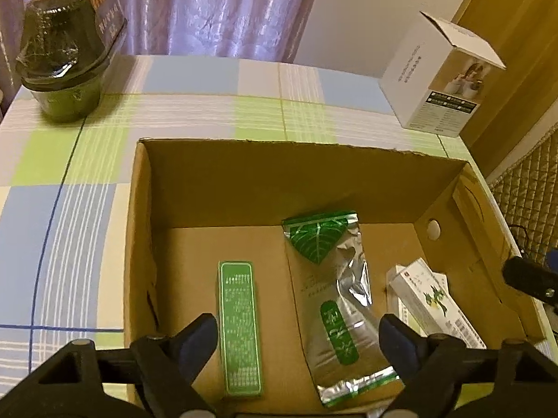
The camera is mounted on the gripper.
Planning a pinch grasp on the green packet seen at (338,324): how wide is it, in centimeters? Approximately 7 cm.
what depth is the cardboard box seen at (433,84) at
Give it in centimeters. The camera is 49 cm from the cardboard box seen at (433,84).
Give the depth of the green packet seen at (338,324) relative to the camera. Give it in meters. That's 0.30 m.
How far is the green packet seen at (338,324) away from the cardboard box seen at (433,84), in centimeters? About 41 cm apart.
